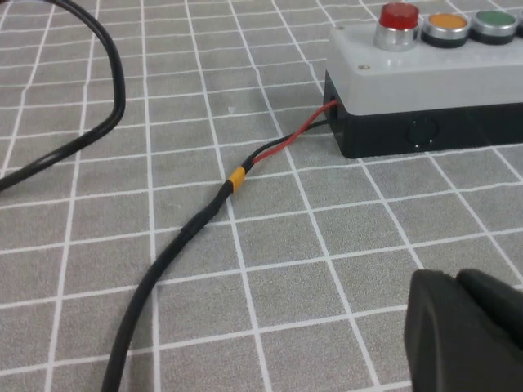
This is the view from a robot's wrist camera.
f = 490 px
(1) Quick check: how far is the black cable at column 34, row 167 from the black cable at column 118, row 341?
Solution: roughly 13.7 cm
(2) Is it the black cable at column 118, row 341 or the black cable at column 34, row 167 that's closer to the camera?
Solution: the black cable at column 118, row 341
